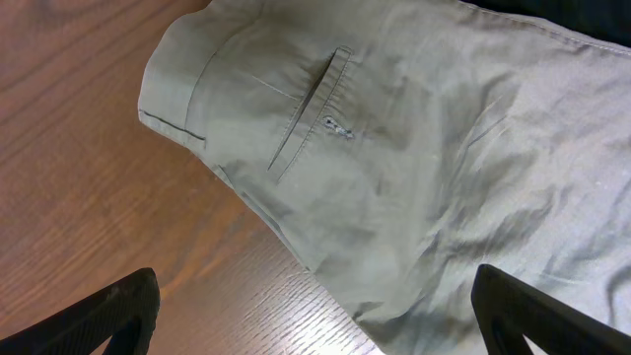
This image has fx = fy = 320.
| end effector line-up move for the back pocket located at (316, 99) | 0 cm to the right and 3 cm up |
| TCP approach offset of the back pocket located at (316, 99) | 15 cm |
